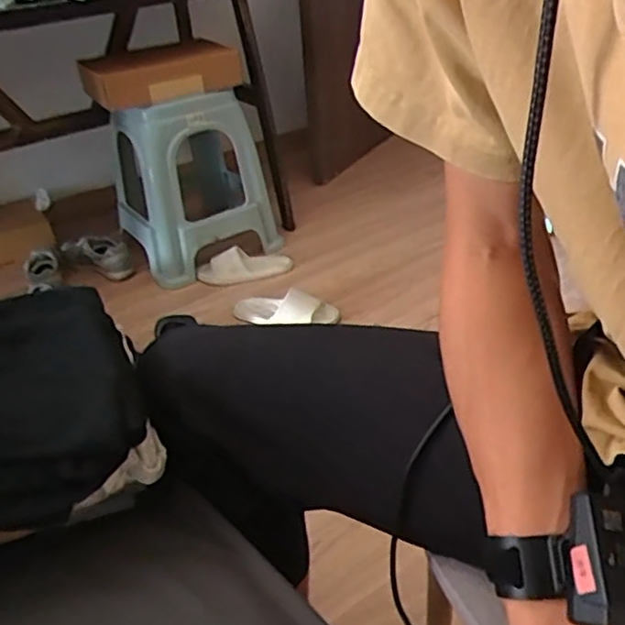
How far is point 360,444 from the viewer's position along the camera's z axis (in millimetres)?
618

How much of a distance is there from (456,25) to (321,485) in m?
0.433

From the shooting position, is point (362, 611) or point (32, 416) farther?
point (362, 611)

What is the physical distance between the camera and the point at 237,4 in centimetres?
159.6

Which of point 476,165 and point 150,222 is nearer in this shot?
point 476,165

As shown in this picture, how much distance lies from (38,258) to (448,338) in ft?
4.869

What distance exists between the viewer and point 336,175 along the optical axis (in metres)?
2.233

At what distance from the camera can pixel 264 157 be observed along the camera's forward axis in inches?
69.15

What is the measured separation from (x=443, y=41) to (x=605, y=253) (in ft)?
0.430

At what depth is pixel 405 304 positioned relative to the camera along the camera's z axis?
1569 millimetres

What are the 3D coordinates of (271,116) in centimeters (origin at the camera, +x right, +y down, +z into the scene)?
(-11.5, -55.1, 178.5)

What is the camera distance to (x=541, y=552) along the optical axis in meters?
0.373

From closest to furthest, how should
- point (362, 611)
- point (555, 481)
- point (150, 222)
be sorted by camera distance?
point (555, 481), point (362, 611), point (150, 222)

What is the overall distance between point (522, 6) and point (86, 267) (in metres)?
1.706

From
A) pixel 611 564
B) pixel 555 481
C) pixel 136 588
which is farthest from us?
pixel 136 588

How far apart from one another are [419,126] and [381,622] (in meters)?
0.782

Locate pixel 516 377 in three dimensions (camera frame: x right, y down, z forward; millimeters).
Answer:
(128, 41, 397)

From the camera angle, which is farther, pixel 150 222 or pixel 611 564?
pixel 150 222

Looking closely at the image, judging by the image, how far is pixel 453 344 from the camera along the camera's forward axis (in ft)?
1.372

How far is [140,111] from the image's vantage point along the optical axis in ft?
4.701

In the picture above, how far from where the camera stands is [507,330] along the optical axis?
1.320 feet

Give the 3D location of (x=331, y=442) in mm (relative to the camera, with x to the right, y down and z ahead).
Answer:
(18, 125, 609)

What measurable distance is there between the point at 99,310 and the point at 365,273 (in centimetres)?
112.1
